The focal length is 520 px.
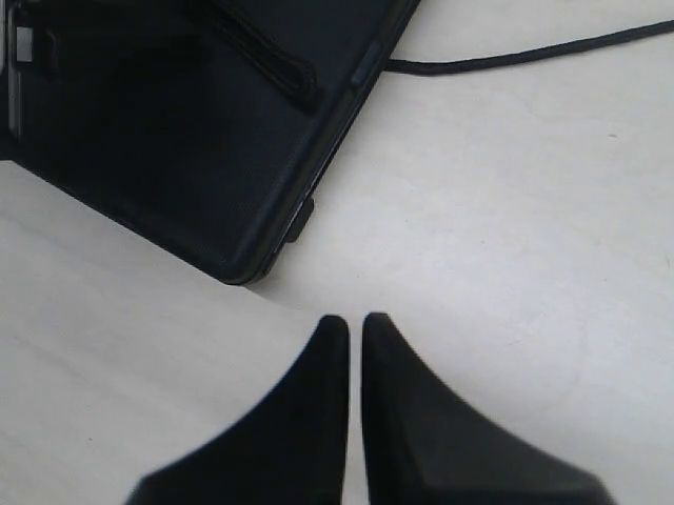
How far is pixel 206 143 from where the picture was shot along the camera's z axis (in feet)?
0.865

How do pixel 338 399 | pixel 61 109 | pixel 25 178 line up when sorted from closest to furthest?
pixel 338 399
pixel 61 109
pixel 25 178

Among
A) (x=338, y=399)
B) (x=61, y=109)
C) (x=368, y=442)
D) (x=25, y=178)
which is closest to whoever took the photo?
(x=338, y=399)

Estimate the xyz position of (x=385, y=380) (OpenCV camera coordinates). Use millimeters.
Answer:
(8, 25, 85)

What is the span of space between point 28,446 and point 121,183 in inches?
7.16

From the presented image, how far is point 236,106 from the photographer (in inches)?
10.37

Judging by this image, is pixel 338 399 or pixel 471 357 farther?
pixel 471 357

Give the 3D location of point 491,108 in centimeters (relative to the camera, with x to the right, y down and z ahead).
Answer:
(9.1, -7.1, 30.7)

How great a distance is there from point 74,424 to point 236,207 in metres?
0.178

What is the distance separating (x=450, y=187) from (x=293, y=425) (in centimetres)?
25.1

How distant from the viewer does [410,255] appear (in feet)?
0.998

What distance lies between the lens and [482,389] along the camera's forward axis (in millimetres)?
293

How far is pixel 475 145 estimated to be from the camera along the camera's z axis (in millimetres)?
306

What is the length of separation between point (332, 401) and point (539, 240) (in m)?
0.249

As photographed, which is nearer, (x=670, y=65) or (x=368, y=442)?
(x=368, y=442)

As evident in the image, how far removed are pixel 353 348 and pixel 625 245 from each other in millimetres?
235

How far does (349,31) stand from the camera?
0.861 feet

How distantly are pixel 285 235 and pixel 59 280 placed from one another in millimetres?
152

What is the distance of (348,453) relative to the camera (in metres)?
0.300

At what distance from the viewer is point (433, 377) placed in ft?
0.279

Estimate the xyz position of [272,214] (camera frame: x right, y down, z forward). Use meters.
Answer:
(-0.032, -0.008, 0.261)

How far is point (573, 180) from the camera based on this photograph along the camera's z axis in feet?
0.979

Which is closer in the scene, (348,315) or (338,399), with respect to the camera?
(338,399)
